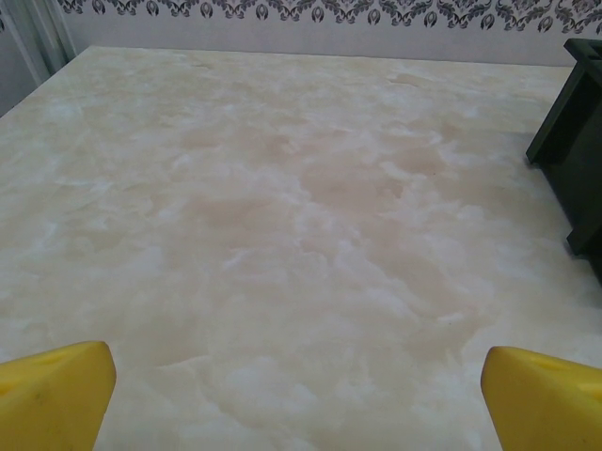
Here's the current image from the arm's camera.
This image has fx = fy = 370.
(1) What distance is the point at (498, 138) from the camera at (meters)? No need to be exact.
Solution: 0.30 meters.
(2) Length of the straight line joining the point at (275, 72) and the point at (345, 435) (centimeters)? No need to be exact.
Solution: 35 centimeters.
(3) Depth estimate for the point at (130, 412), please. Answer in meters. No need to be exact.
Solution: 0.15 meters.
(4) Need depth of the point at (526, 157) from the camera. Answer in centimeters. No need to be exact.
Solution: 29 centimeters.
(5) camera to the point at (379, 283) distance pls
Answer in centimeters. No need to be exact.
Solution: 20 centimeters.
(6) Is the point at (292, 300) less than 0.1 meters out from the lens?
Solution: Nope.
